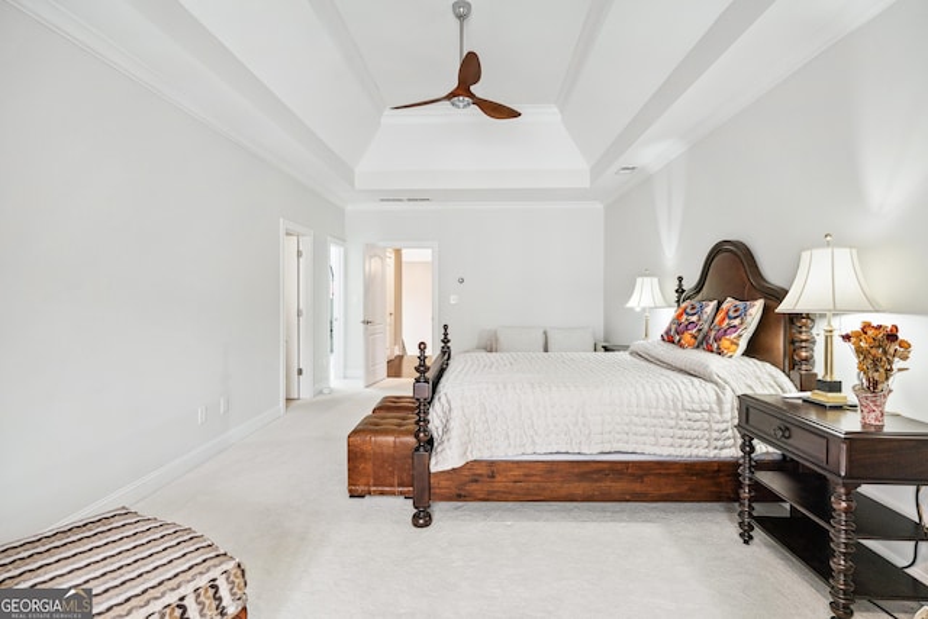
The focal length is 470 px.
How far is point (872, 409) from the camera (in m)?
1.76
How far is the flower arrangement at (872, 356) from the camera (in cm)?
175.3
